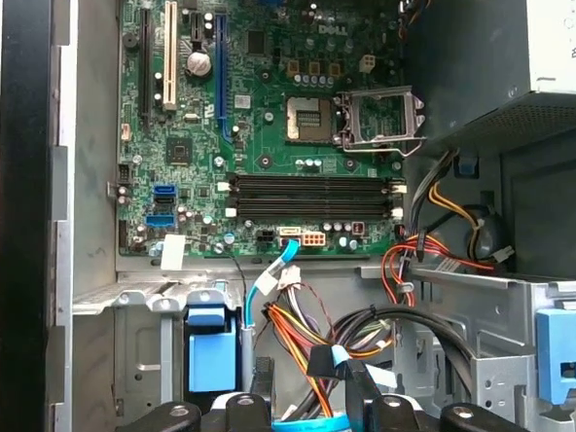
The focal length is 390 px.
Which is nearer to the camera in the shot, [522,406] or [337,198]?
[522,406]

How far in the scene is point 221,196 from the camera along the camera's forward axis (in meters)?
0.320

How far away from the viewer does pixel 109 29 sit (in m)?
0.299

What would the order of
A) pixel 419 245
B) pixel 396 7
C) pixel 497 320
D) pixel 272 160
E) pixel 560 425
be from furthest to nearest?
pixel 396 7
pixel 272 160
pixel 419 245
pixel 497 320
pixel 560 425

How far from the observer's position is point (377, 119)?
34.5 centimetres

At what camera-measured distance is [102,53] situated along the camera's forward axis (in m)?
0.282

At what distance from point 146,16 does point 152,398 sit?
0.315 meters

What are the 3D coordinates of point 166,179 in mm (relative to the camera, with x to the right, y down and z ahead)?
(-99, -30, 314)

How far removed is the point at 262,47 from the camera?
33.4 cm

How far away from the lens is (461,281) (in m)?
0.251

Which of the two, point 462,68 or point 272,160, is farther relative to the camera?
point 272,160

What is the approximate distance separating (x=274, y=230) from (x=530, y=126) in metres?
0.206

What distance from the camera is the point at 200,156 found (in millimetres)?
320

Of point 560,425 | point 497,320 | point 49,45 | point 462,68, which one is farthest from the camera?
point 462,68

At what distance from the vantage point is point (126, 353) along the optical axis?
31.3 centimetres

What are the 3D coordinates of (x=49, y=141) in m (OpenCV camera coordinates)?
(-0.099, -0.031, 0.158)

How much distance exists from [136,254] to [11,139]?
6.50 inches

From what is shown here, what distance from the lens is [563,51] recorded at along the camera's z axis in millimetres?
217

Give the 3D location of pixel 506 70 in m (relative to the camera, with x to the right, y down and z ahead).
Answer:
(0.131, -0.087, 0.231)

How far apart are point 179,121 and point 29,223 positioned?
18.5 centimetres

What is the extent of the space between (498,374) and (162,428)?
0.576 feet

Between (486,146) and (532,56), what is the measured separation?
12.3 centimetres

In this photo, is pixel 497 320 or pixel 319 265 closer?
pixel 497 320
